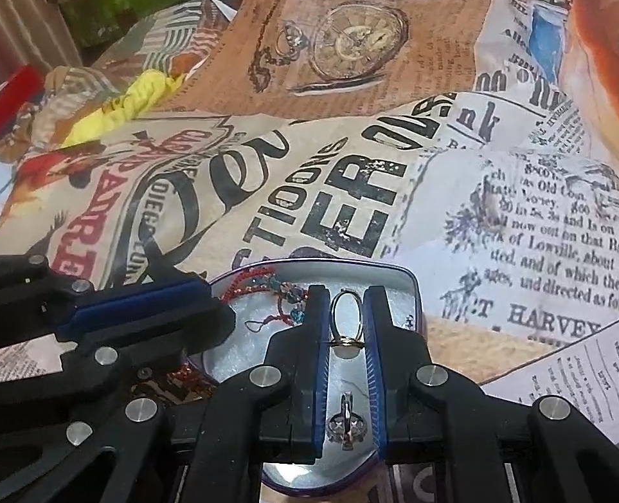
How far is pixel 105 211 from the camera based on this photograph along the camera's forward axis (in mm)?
269

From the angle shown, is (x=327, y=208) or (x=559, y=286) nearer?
(x=559, y=286)

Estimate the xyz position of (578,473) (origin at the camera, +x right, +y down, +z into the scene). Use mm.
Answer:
(45, 41, 49)

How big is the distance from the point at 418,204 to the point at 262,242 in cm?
8.9

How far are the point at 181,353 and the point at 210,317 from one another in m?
0.018

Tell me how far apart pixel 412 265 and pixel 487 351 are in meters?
0.059

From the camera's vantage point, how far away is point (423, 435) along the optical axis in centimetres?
7.1

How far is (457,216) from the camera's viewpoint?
0.204 m

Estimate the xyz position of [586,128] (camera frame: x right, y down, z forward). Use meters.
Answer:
(0.241, -0.100, 0.273)

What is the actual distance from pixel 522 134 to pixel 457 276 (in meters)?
0.169

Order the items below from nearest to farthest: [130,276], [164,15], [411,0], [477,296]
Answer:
[477,296] → [130,276] → [411,0] → [164,15]

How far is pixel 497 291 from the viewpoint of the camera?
17.8 cm

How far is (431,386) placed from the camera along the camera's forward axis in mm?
78

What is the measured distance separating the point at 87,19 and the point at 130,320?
1.712 m

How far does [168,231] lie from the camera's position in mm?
269

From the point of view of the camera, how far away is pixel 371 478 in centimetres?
14.3

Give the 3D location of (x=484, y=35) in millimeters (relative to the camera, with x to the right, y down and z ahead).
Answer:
(188, -230, 353)

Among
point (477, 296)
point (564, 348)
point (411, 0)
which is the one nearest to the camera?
point (564, 348)

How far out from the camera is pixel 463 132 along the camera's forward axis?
26.2cm

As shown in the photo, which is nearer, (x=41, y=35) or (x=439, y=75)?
(x=439, y=75)

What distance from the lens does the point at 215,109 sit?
1.565 feet

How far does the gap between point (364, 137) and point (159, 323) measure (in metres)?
0.182

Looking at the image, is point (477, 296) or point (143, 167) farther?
point (143, 167)
